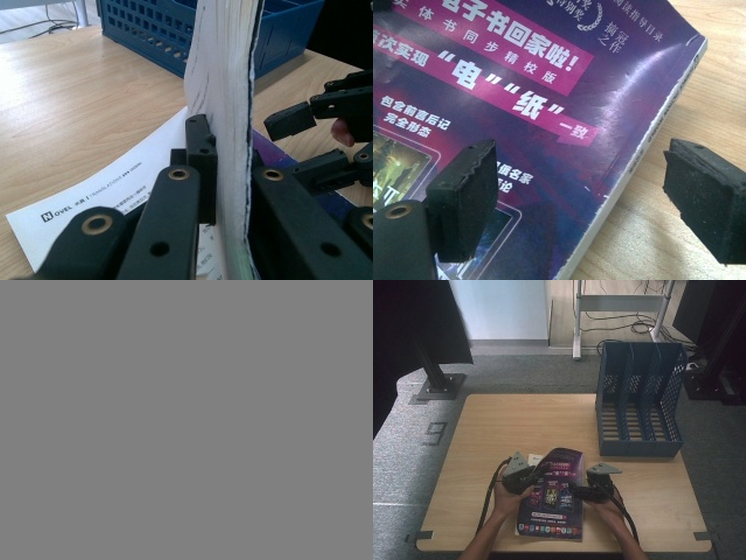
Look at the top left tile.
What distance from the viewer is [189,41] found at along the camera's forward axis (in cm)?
30.8

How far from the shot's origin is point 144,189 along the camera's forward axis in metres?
0.202

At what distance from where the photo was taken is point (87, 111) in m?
0.273

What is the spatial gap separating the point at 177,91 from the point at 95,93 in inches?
3.87

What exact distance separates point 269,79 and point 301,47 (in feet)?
0.393

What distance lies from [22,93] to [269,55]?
1.029 ft

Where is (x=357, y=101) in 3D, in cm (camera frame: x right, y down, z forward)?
(13.0, -2.9, 18.7)

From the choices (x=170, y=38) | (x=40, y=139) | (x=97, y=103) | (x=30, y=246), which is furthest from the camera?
(x=170, y=38)

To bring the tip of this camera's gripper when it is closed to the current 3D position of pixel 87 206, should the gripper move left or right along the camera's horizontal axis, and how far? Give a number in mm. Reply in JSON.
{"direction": "left", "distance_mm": 81}

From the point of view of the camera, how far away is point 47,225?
174mm

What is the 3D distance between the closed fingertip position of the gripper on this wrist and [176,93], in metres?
0.216

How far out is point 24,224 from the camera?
174 mm

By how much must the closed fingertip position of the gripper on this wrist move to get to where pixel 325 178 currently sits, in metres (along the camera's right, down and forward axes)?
(0.077, 0.028, 0.044)

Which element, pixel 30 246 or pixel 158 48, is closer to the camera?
pixel 30 246

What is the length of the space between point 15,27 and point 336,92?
219.9 cm

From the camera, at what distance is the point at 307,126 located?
218 millimetres

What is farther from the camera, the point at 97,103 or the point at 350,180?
the point at 97,103

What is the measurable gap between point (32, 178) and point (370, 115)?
0.270m

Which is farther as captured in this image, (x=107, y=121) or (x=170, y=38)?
(x=170, y=38)

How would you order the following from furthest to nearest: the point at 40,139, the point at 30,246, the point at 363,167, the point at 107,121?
1. the point at 107,121
2. the point at 40,139
3. the point at 30,246
4. the point at 363,167

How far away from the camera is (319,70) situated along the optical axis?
40.2cm

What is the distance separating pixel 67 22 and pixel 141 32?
187.4 cm

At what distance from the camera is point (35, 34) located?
1731 millimetres

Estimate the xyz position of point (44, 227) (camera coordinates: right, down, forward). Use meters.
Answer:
(-0.096, 0.060, 0.173)

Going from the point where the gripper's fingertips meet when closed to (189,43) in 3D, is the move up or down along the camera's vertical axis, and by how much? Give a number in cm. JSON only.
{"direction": "up", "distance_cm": 11.4}

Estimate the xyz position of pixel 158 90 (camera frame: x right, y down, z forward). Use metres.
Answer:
(-0.035, -0.062, 0.317)

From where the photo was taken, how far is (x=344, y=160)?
0.146 meters
